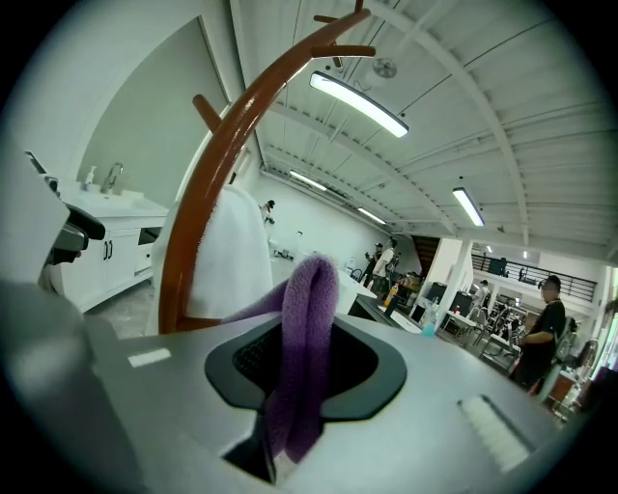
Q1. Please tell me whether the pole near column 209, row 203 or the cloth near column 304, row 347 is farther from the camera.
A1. the pole

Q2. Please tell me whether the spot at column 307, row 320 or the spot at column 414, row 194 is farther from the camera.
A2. the spot at column 414, row 194

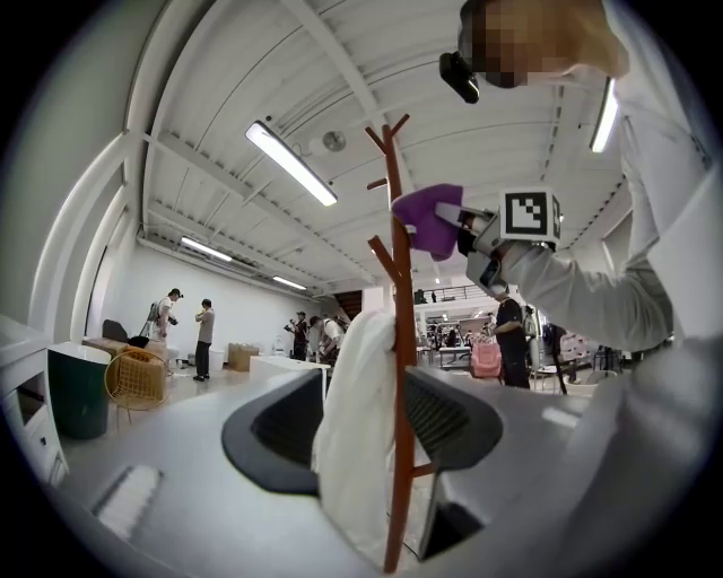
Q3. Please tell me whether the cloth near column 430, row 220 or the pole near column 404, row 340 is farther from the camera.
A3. the cloth

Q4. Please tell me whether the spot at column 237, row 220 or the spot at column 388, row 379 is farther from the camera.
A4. the spot at column 237, row 220

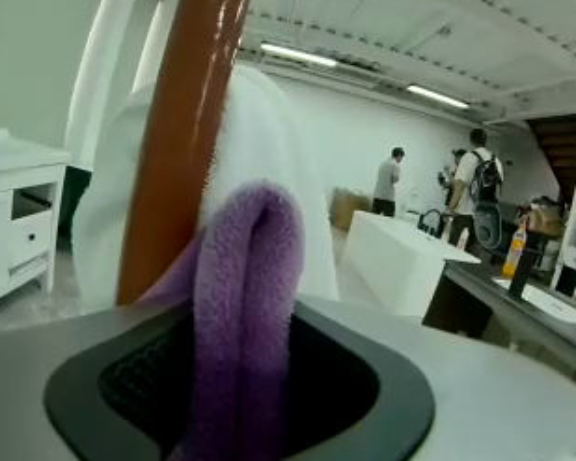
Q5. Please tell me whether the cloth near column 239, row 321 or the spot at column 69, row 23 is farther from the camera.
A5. the spot at column 69, row 23

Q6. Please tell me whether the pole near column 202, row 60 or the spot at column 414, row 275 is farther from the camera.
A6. the spot at column 414, row 275

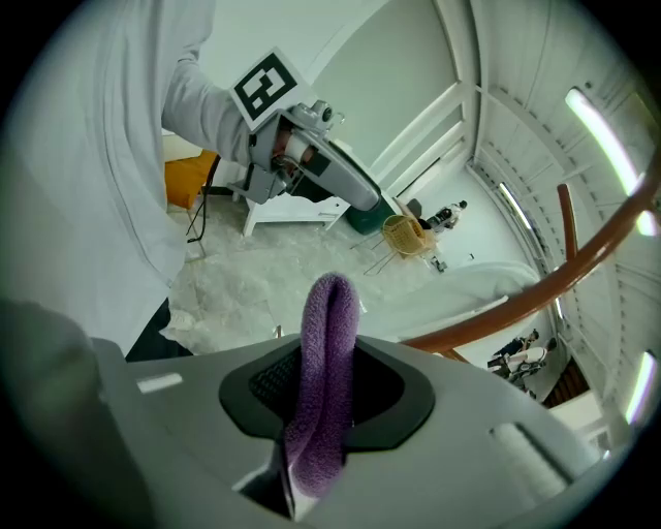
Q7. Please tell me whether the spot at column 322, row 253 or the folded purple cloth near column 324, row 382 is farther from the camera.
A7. the spot at column 322, row 253

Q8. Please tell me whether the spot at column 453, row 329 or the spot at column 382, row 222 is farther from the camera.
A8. the spot at column 382, row 222

